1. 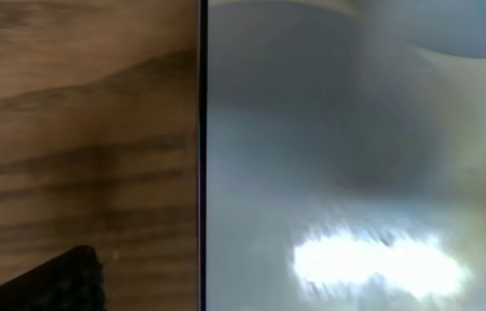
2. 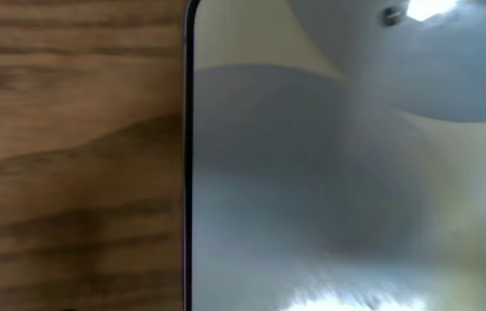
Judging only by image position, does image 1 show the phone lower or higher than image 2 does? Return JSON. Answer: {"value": "higher"}
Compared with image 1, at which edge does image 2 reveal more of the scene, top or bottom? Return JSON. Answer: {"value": "top"}
